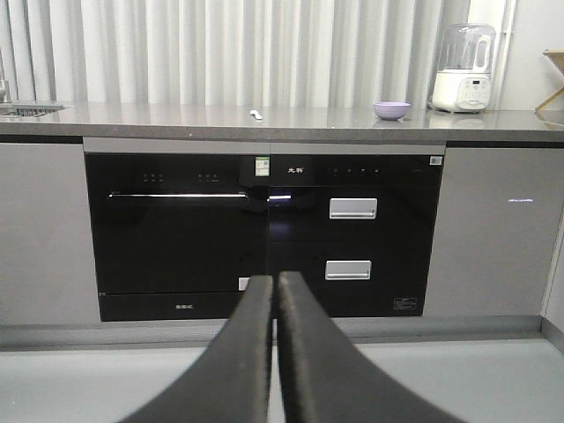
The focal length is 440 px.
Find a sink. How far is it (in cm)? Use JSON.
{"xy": [27, 108], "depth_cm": 177.8}
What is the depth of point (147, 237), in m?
1.477
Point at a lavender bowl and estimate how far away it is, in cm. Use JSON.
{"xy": [390, 110], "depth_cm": 156.5}
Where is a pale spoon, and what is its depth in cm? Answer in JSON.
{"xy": [255, 114], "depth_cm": 163.5}
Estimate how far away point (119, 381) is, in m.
1.456
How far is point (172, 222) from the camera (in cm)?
146.6
